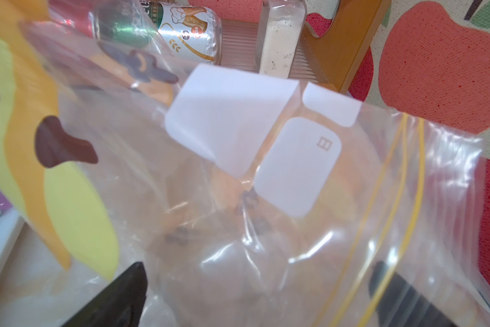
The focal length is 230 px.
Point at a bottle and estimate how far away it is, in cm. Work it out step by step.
Position in the image: (282, 25)
Edge pixels: (260, 17), (302, 26)
Span in pixels = √((302 − 260)² + (26 − 17)²) = 43 px
Actual span ≈ 4.8 cm
Distance from the camera = focal length × actual span / span in pixels = 230 × 4.8 / 43 = 25.7 cm
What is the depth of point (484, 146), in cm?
24.2
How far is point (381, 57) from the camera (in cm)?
38.0
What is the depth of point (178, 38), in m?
0.228
